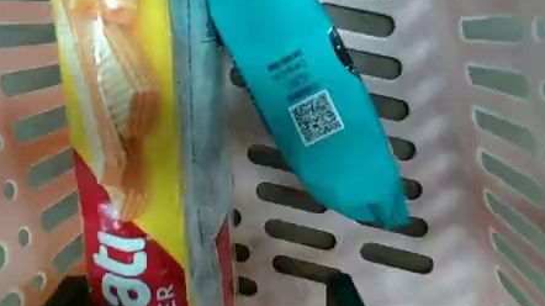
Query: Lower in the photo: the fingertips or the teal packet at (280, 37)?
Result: The fingertips.
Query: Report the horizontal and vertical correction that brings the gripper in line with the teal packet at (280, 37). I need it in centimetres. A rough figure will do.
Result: Right: 2 cm; up: 8 cm.
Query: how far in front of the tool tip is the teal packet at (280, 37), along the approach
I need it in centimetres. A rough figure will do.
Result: ~1 cm.
